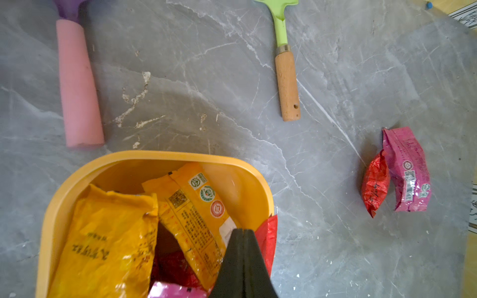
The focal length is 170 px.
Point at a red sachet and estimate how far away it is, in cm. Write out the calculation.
Location: (376, 179)
Edges: (368, 212), (383, 151)
Size in the image = √((383 − 368)² + (212 − 151)²) = 63 px
True size ≈ 8.9 cm
Distance = focal length × true size ÷ size in the image = 170 × 8.9 ÷ 63 = 24.0 cm
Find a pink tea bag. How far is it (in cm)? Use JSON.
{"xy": [405, 155], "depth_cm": 27.6}
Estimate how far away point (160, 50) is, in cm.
17.9
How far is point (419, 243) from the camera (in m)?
0.352
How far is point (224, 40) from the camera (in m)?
0.201
